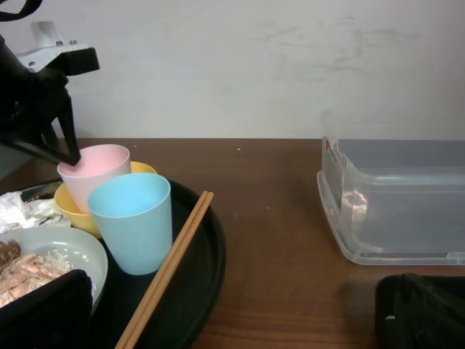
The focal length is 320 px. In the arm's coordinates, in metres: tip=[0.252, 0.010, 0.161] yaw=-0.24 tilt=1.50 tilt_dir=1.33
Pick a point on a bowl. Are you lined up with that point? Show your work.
Bowl: pixel (81, 220)
Spot straight below the gripper: below the picture
Offset right in the picture: about -0.183 m
Offset up in the picture: about 0.215 m
Picture right, in the arm's axes = (cos(yaw), sin(yaw)) = (cos(-0.24), sin(-0.24)) = (0.971, -0.238)
Picture up, in the arm's axes = (-sin(yaw), cos(yaw)) = (0.238, 0.971)
Move = offset right * picture right + offset up * picture up = -0.183 * (0.971, -0.238) + 0.215 * (0.238, 0.971) = (-0.127, 0.252) m
Goal = tip + move = (0.252, 0.010) + (-0.127, 0.252) = (0.125, 0.262) m
Distance to move = sqrt((-0.127)^2 + 0.252^2) = 0.282 m
Lined up (within 0.02 m)? 0.282 >= 0.02, so no
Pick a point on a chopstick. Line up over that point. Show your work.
Chopstick: pixel (179, 250)
Spot straight below the gripper: below the picture
Offset right in the picture: about -0.069 m
Offset up in the picture: about 0.180 m
Picture right, in the arm's axes = (cos(yaw), sin(yaw)) = (cos(-0.24), sin(-0.24)) = (0.971, -0.238)
Picture up, in the arm's axes = (-sin(yaw), cos(yaw)) = (0.238, 0.971)
Move = offset right * picture right + offset up * picture up = -0.069 * (0.971, -0.238) + 0.180 * (0.238, 0.971) = (-0.024, 0.191) m
Goal = tip + move = (0.252, 0.010) + (-0.024, 0.191) = (0.228, 0.201) m
Distance to move = sqrt((-0.024)^2 + 0.191^2) = 0.193 m
Lined up before moving (within 0.02 m)? 0.193 >= 0.02, so no
